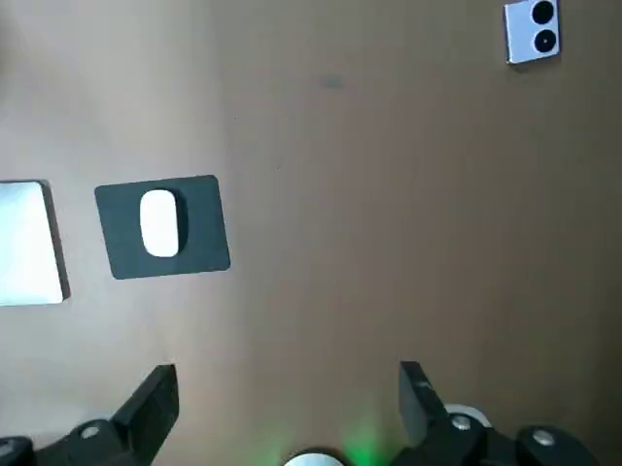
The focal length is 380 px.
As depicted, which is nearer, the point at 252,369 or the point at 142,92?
the point at 142,92

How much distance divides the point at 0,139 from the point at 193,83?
33.2cm

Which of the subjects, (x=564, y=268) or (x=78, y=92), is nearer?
(x=78, y=92)

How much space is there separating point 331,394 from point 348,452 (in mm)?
135

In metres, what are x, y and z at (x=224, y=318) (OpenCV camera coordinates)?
(-0.158, 0.151, 0.673)

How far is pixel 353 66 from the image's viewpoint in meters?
0.580

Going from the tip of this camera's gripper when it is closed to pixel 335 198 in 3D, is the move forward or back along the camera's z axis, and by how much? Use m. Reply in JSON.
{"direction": "forward", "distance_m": 0.469}

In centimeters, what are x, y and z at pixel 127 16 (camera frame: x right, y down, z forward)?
(-28.0, -33.2, 56.6)

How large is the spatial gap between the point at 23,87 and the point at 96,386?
535 mm

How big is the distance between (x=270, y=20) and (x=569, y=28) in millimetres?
452

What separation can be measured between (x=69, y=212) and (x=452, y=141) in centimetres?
64.7

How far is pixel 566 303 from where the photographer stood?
2.174ft

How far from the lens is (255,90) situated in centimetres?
58.9

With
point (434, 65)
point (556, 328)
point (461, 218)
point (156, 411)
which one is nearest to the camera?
point (156, 411)

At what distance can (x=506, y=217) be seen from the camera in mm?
630

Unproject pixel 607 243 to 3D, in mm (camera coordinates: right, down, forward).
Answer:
(505, 15, 638)

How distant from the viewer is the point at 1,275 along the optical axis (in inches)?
25.81

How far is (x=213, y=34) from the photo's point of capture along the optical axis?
22.49 inches

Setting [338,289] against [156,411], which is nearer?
[156,411]

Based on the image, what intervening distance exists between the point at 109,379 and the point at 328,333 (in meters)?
0.422

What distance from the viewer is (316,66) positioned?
0.580 m

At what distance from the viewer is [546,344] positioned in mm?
680

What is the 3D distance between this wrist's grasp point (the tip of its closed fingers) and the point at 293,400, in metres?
0.610

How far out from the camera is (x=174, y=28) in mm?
569

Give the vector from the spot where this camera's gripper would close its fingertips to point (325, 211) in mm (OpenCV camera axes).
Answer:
(30, -94, 474)

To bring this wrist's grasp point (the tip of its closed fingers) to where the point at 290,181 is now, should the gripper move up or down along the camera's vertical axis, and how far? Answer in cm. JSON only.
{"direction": "up", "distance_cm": 14.3}

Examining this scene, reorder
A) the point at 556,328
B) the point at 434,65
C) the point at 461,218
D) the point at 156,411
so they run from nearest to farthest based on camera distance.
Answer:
the point at 156,411 < the point at 434,65 < the point at 461,218 < the point at 556,328
